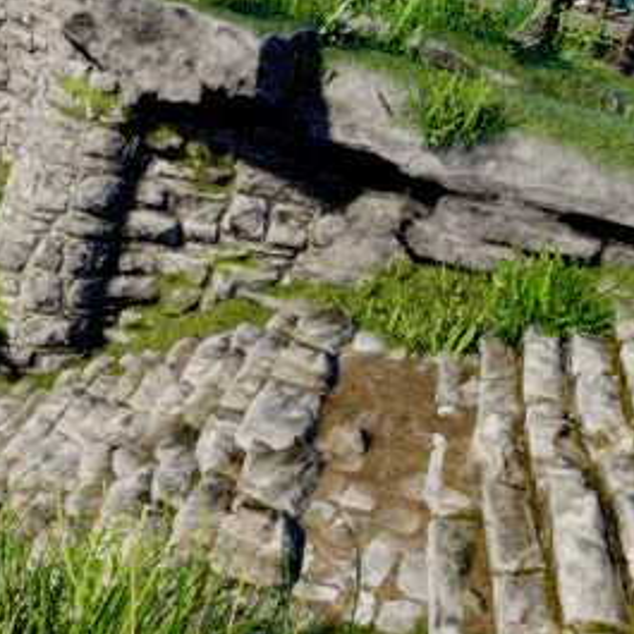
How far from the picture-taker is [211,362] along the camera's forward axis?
753 cm

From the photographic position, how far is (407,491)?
17.5 ft

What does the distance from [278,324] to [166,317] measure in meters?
1.78

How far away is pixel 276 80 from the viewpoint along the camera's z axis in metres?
7.34

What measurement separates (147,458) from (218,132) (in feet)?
12.4

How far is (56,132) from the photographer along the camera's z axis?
26.1ft

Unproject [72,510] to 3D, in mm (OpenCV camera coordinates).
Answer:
(-1856, 1472, 5625)

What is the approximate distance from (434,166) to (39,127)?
13.7 ft

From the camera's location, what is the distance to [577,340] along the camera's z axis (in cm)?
653

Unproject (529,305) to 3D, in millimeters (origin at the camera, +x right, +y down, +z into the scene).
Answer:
(1811, -92, 6779)

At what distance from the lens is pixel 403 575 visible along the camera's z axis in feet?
15.3

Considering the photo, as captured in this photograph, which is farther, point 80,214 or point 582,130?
point 80,214

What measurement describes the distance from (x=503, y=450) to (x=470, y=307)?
2.45m

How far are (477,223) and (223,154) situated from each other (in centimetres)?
277

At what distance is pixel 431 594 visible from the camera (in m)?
4.46

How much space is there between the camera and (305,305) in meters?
8.41

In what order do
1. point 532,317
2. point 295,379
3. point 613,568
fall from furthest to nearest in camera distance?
point 532,317
point 295,379
point 613,568

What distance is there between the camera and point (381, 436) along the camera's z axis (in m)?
5.93

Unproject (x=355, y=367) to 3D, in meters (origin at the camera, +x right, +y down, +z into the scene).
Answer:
(0.32, 0.46, 6.90)

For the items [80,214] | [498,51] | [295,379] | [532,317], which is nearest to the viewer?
[295,379]

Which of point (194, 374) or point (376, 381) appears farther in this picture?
point (194, 374)

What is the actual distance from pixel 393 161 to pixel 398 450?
3200 millimetres
